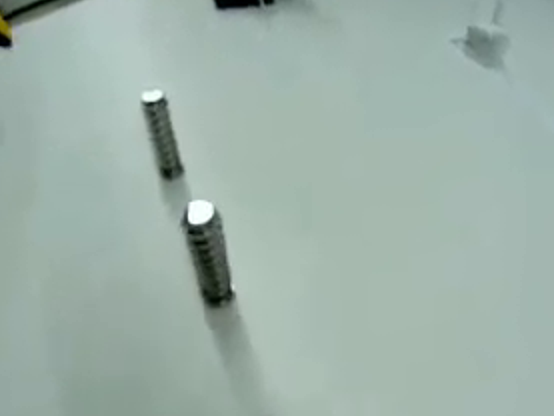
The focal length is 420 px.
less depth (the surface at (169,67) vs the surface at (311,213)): the surface at (311,213)
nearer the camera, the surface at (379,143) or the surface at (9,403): the surface at (9,403)
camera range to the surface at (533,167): 267 millimetres
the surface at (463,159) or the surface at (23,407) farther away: the surface at (463,159)
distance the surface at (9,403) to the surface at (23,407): 9 millimetres
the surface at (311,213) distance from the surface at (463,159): 121 millimetres
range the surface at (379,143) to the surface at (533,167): 118 millimetres
